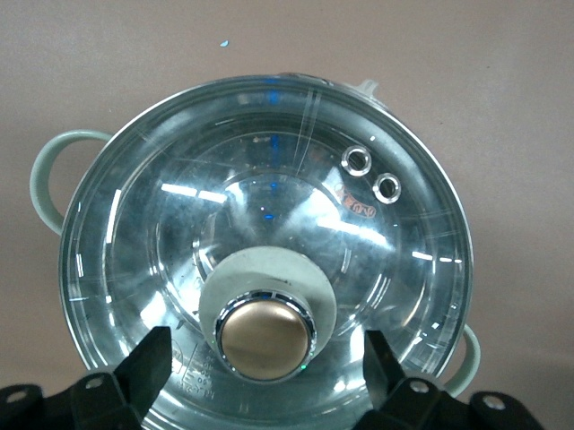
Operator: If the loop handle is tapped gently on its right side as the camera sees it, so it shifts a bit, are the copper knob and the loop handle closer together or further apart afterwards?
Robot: further apart
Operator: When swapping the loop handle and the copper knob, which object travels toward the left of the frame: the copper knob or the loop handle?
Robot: the copper knob
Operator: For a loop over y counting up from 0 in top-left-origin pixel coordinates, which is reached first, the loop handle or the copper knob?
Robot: the loop handle
